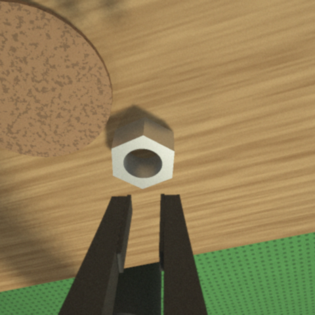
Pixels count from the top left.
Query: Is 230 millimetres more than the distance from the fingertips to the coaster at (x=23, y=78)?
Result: Yes.
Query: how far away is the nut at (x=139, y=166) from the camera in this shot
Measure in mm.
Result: ~235 millimetres.
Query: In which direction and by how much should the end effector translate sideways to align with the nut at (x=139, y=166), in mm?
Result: Left by 11 millimetres.
